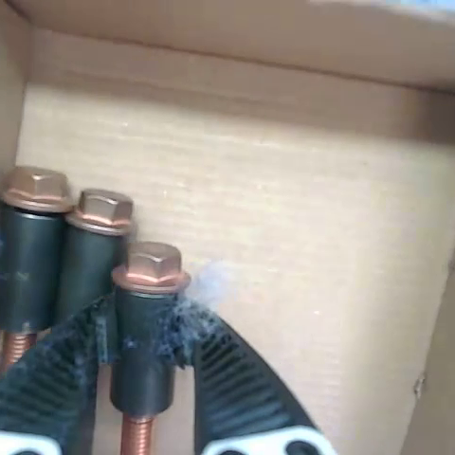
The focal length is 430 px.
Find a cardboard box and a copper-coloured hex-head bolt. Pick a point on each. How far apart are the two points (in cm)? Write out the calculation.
Cardboard box: pixel (279, 136), depth ≈ 13.5 cm
Copper-coloured hex-head bolt: pixel (102, 212), depth ≈ 11.7 cm
Offset across the image ≈ 5.8 cm
Depth offset = 13.5 − 11.7 = 1.8 cm
Total distance = √(offset across the image² + depth offset²) = √(5.8² + 1.8²) = 6.1 cm
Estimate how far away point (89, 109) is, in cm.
13.2
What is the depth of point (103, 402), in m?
0.14
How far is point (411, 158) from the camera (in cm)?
13.8
